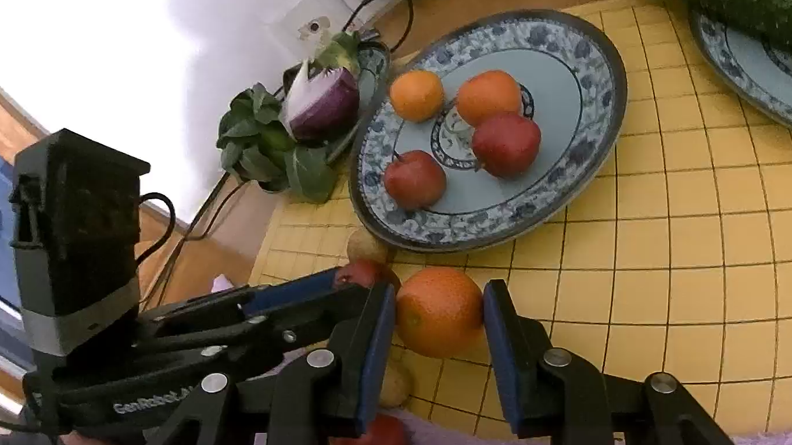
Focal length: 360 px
As the crow flies, the red apple-like fruit seen at <412, 179> to the small plate seen at <567, 69> is 11 cm.
The z-distance from the camera to the red apple-like fruit seen at <412, 179> is 18 cm.
The red apple-like fruit seen at <412, 179> is approximately 3 cm in width.
From the look of it, the small plate seen at <567, 69> is 19 cm from the camera.
